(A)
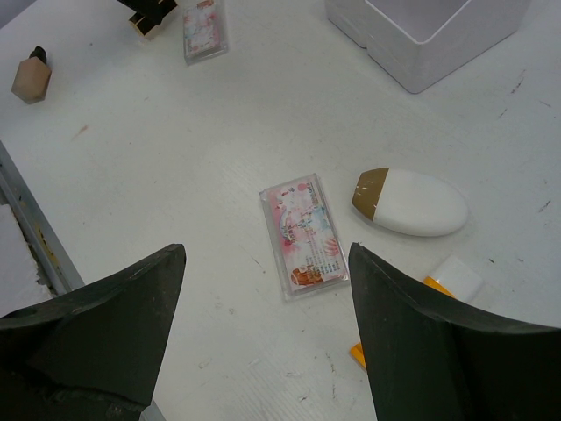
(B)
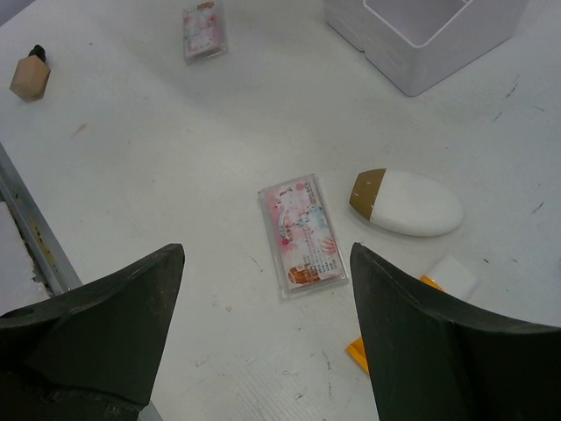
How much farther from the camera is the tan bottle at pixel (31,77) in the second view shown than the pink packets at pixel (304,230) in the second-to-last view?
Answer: 20.5 cm.
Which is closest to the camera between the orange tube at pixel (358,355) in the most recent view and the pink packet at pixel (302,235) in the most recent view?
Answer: The orange tube.
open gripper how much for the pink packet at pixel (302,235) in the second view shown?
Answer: About 6.6 cm.
